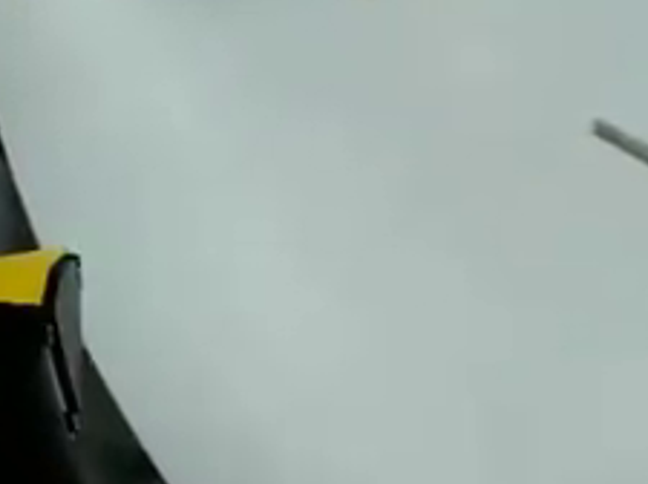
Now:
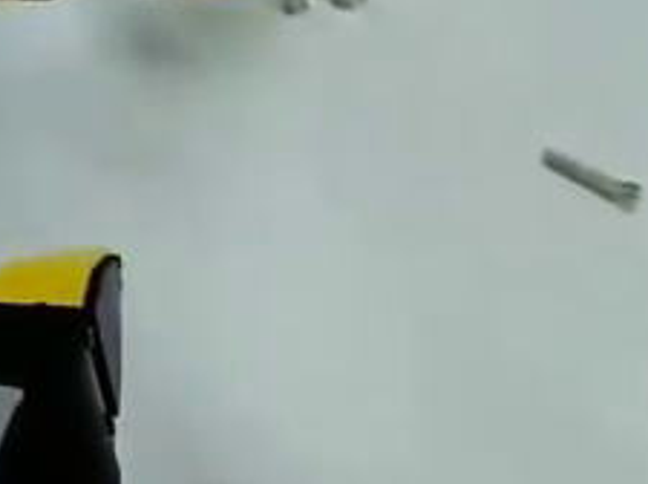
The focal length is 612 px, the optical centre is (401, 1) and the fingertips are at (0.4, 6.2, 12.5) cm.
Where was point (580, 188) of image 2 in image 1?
[626, 156]
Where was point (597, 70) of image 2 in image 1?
[638, 51]
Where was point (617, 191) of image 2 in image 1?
out of view
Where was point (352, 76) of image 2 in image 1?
[405, 45]
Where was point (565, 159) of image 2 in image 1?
[614, 129]
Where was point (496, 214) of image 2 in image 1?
[550, 177]
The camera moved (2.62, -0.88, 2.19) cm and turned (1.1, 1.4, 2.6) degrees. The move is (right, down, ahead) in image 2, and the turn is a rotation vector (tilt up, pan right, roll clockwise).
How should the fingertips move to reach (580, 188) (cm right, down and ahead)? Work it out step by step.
Match in image 1: (626, 156)
Lens distortion: too large to triangulate
Estimated depth ≈ 26.3 cm
Right of the camera ≈ 8.2 cm
Down from the camera ≈ 8.6 cm
From the fingertips = (right, down, depth) − fingertips = (8.2, 8.6, 26.3) − (0.4, 6.2, 12.5) = (7.8, 2.4, 13.8) cm
Between the fingers? no
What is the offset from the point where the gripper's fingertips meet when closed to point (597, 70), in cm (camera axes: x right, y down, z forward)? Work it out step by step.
Match in image 1: (638, 51)
Lens distortion: too large to triangulate
Estimated depth ≈ 33.4 cm
Right of the camera ≈ 11.2 cm
Down from the camera ≈ 3.9 cm
From the fingertips = (right, down, depth) − fingertips = (11.2, 3.9, 33.4) − (0.4, 6.2, 12.5) = (10.8, -2.3, 20.9) cm
Between the fingers? no
